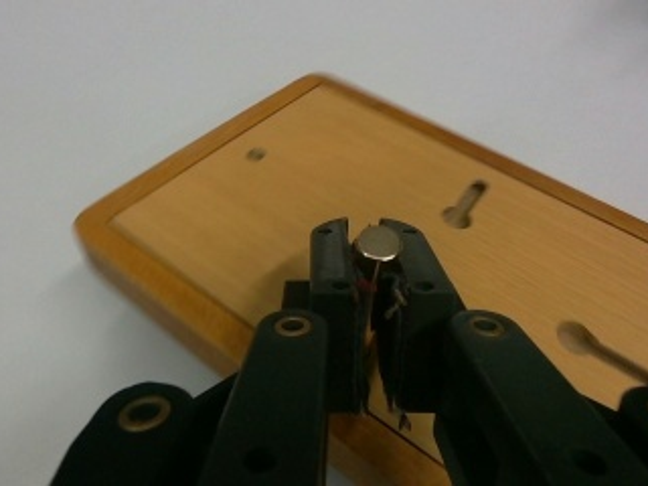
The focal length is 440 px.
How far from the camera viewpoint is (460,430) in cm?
7.0

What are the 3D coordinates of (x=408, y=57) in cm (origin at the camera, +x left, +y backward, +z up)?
(-4.2, -21.7, 9.2)

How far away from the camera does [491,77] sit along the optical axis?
0.695 feet

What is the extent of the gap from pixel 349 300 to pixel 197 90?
16.5 centimetres

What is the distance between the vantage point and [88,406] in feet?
0.45

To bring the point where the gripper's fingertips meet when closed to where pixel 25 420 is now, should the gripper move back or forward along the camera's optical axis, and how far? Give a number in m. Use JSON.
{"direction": "forward", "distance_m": 0.022}

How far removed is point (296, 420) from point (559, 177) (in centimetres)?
17.3

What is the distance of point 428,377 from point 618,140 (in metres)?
0.17

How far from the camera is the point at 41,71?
8.44 inches

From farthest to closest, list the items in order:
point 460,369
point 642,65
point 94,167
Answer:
point 642,65
point 94,167
point 460,369

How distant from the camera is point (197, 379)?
0.423 feet

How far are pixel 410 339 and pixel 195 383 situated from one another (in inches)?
3.08

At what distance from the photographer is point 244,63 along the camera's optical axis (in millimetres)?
215

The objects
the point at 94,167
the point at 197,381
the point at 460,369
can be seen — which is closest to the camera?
the point at 460,369

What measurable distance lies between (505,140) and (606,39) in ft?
0.33

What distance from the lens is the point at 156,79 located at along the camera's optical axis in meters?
0.21

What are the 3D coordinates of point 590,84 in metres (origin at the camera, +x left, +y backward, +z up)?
(-0.129, -0.212, 0.077)

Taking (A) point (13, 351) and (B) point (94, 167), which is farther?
(B) point (94, 167)

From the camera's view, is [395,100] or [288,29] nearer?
[395,100]

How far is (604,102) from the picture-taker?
20.6cm

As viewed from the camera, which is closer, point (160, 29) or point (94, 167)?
point (94, 167)

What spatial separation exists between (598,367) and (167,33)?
0.779 ft

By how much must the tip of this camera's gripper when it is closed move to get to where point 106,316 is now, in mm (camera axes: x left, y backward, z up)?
(85, -38, -19)

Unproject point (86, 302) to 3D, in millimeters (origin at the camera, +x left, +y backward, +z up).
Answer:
(84, -153, -21)

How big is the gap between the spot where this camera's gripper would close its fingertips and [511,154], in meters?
0.11

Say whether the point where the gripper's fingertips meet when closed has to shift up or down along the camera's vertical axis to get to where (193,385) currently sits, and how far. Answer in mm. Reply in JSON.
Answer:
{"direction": "down", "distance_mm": 35}

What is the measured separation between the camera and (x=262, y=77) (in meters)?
0.21
